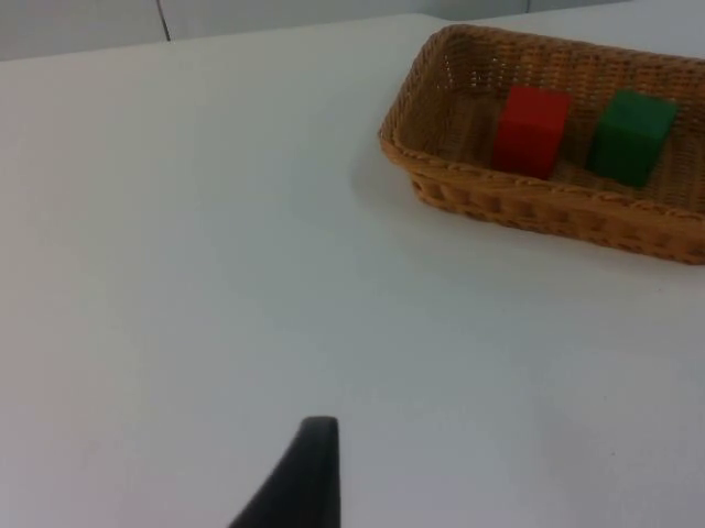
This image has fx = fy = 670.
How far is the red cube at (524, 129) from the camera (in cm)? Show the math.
Real size ~ 4.9 cm
Endpoints: (498, 124), (562, 138)
Size in pixels = sqrt((562 - 498)**2 + (138 - 124)**2) = 66 px
Depth = focal length * real size / size in pixels = 670 * 4.9 / 66 = 49.7 cm
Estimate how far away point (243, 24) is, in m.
0.721
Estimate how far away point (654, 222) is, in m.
0.453
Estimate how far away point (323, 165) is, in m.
0.589
